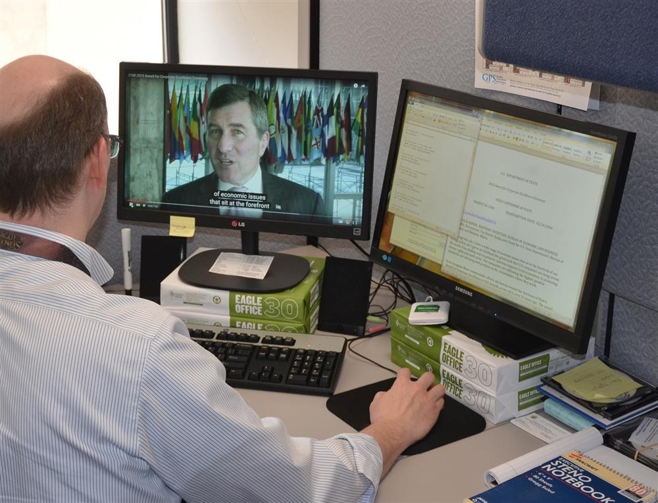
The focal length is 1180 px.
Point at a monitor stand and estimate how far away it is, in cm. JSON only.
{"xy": [272, 282], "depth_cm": 223.5}
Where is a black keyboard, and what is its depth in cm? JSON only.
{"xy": [275, 358], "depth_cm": 207.1}
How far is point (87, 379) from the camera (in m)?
1.566
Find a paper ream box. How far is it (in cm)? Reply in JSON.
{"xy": [245, 300], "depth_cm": 219.6}
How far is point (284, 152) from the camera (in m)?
2.251
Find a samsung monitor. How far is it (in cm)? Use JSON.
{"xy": [501, 214], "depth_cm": 196.4}
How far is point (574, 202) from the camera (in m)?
1.865
